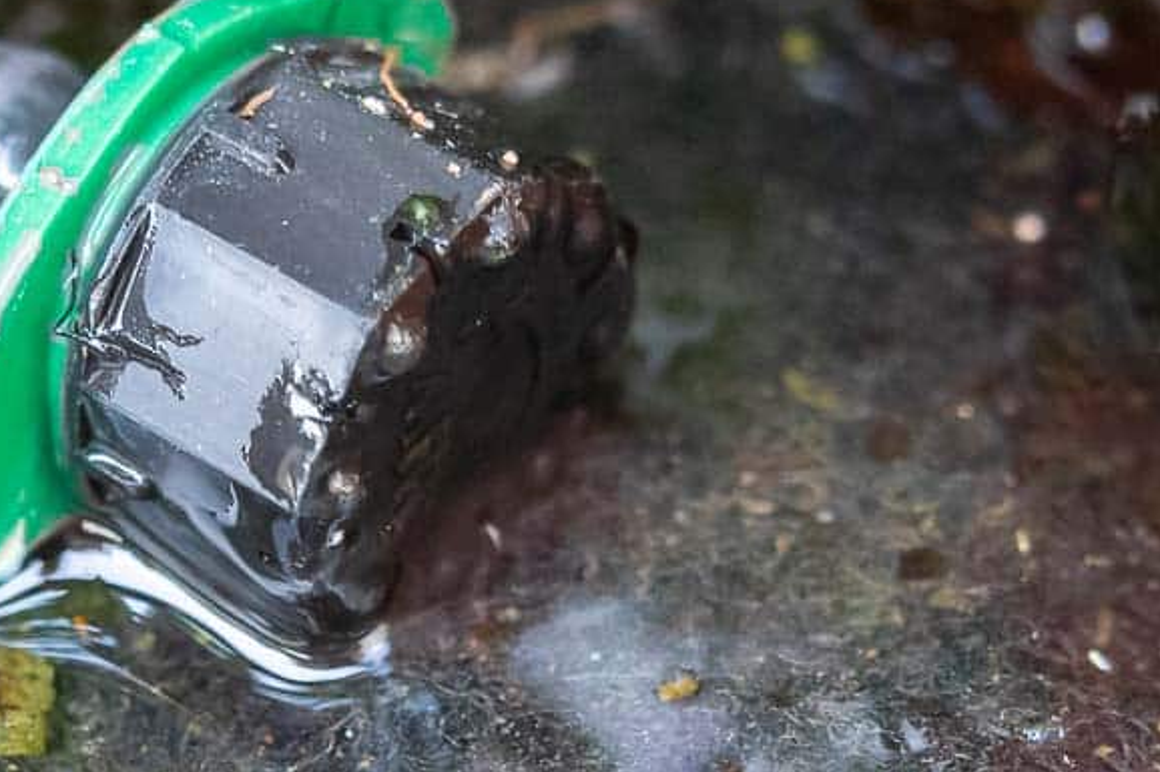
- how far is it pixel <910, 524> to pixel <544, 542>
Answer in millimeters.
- 12 millimeters
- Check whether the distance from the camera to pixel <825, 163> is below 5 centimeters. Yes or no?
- no
